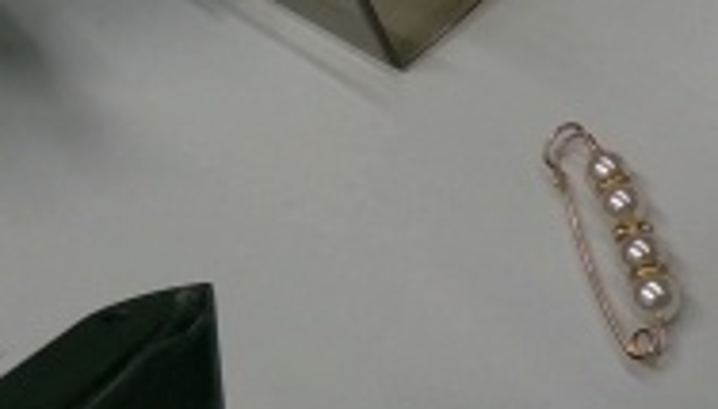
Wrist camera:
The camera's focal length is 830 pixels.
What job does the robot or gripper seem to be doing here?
It may be about to pick up the small item on the right, but nothing is being held in view, so the task isn't certain.
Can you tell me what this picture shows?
A gold-toned safety-pin brooch with four pearl-like beads lies on a plain pale grey surface, with a dark, pointed shape at the lower left and the corner of a brownish, see-through object at the top.
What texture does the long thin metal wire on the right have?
twisted, rope-like
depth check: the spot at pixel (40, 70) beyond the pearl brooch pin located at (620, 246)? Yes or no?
yes
